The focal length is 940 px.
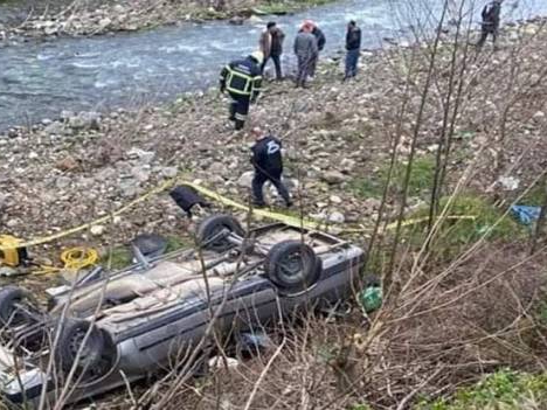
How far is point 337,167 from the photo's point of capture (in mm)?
11171

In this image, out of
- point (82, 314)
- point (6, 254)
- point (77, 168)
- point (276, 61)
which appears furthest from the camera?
point (276, 61)

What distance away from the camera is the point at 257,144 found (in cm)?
972

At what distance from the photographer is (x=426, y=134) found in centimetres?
1205

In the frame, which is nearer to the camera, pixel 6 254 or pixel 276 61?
pixel 6 254

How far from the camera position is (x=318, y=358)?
5250mm

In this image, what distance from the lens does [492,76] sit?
440 inches

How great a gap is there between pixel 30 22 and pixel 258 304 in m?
14.4

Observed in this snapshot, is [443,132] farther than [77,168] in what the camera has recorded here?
No

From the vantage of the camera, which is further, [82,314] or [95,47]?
[95,47]

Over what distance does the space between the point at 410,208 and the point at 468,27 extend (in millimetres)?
1879

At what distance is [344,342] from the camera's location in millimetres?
5140

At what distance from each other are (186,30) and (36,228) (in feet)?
34.5

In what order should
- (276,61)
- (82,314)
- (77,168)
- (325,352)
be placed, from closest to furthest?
(325,352) < (82,314) < (77,168) < (276,61)

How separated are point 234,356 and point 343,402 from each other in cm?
163

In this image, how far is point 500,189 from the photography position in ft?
30.4

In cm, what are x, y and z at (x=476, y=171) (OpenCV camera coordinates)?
(198, -33, 919)

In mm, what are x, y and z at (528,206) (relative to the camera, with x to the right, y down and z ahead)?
(2505, 11, 9269)

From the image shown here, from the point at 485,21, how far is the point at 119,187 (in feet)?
17.1

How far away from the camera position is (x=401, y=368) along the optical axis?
5583 millimetres

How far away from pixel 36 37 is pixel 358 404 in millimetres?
14990

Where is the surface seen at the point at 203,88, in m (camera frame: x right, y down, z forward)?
(-1.15, -1.93, 15.48)

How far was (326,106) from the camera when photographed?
13.5 meters
